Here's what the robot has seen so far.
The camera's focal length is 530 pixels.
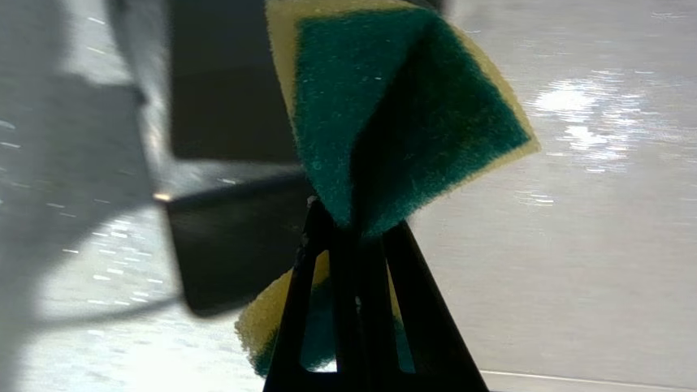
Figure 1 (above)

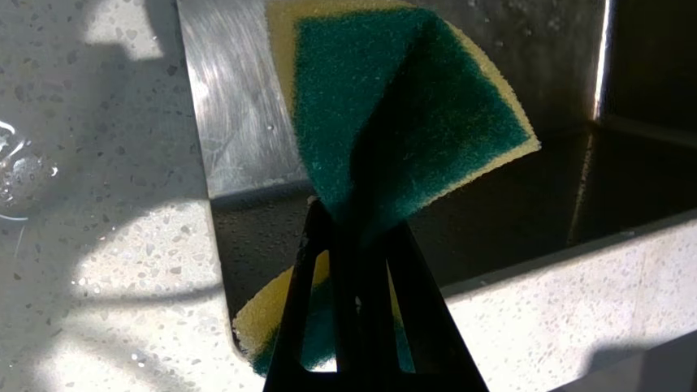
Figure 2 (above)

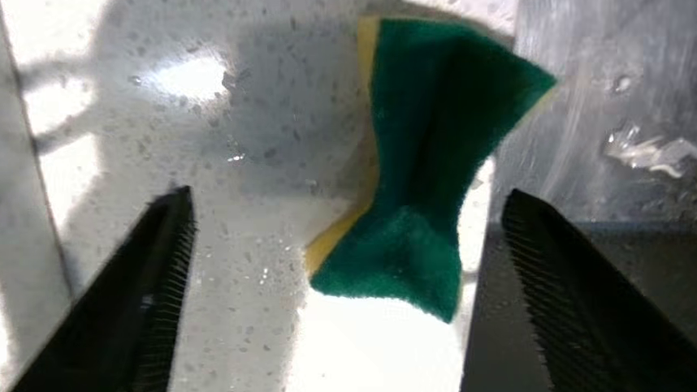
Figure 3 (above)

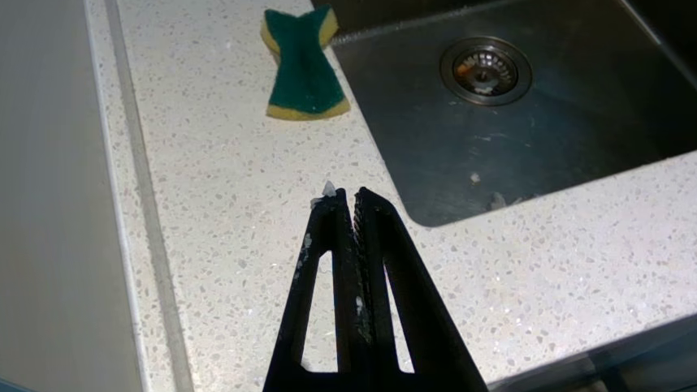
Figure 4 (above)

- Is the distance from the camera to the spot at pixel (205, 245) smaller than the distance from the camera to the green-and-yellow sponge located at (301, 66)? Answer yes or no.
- yes
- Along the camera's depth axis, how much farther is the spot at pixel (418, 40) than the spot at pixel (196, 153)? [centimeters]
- 36.6 centimetres
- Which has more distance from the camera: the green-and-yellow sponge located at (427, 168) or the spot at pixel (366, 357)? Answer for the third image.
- the spot at pixel (366, 357)
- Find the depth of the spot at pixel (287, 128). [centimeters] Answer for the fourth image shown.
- 37.5 centimetres
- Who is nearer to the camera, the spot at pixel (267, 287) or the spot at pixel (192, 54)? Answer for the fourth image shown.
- the spot at pixel (267, 287)
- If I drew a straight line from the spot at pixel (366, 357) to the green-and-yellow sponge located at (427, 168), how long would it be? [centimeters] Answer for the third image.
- 8.7 centimetres
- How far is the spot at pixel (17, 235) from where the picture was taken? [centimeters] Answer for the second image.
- 19.4 centimetres
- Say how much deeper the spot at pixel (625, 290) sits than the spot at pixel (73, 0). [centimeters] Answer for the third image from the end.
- 19.1 centimetres
